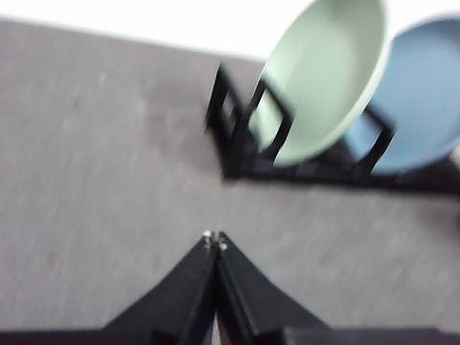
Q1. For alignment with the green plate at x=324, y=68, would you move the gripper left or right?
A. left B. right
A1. B

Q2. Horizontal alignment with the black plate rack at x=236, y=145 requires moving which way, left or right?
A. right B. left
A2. A

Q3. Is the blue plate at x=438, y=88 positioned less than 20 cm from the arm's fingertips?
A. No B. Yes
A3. A

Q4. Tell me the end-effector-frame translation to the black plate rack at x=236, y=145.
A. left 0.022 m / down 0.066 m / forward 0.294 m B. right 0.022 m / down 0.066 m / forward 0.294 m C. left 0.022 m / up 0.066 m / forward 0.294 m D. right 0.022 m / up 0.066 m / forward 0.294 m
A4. B

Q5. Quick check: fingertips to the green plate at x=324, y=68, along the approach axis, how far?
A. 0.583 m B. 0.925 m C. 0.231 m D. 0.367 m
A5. D

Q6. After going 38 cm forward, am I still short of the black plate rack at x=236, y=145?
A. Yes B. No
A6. B

